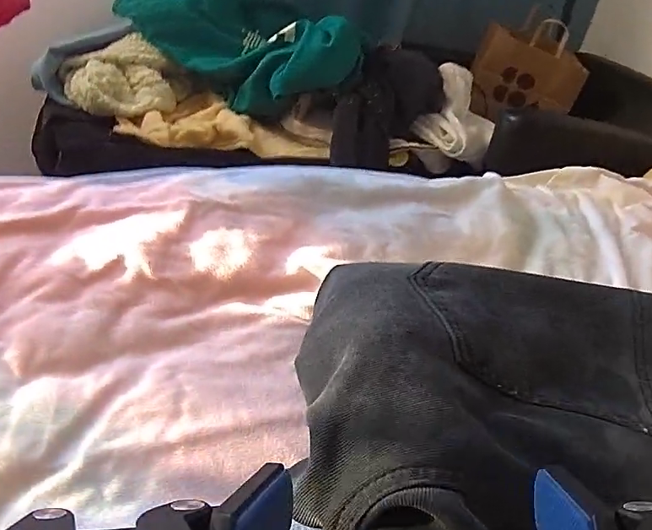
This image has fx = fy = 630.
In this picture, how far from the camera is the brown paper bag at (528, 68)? about 161.7 centimetres
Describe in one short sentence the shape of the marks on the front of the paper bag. The marks on the bag are dark and round, like a cluster of dots.
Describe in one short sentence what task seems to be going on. A gripper seems to be handling or folding a dark garment.
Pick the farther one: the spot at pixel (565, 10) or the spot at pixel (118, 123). the spot at pixel (565, 10)
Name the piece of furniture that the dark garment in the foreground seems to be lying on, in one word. Bed
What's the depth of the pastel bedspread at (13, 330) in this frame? about 38.3 centimetres
